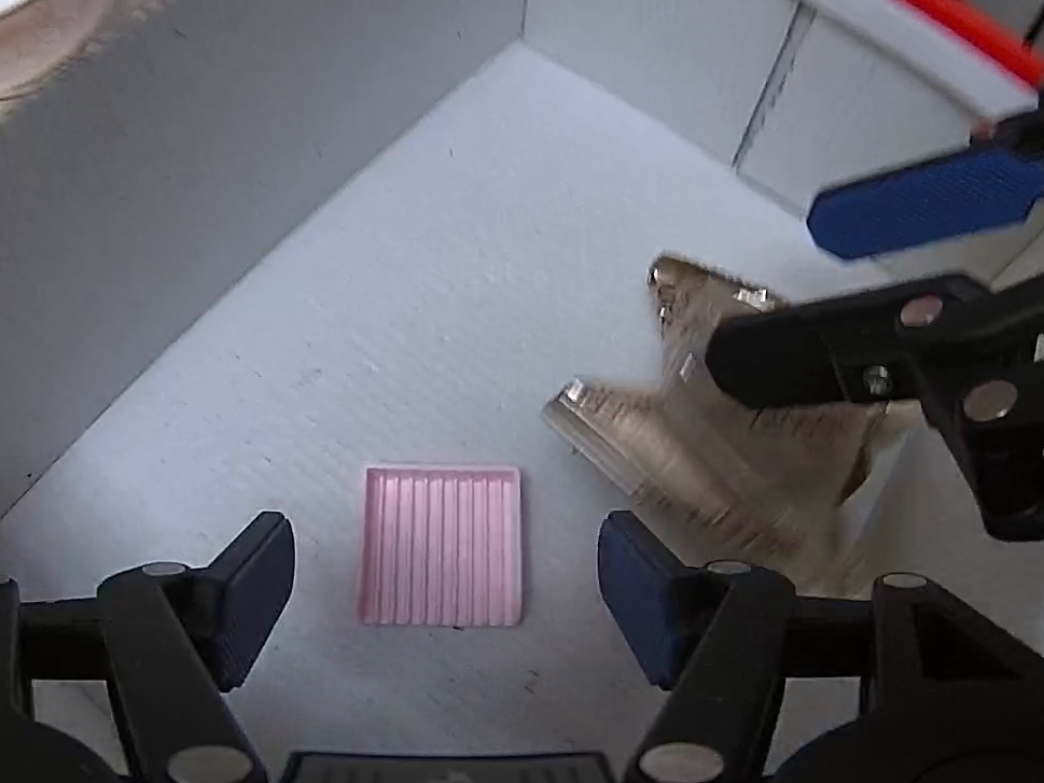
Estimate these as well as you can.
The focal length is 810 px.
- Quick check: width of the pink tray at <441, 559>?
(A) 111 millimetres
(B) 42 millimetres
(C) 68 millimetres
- (B) 42 millimetres
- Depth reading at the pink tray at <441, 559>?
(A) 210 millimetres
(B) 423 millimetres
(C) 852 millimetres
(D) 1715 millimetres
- (A) 210 millimetres
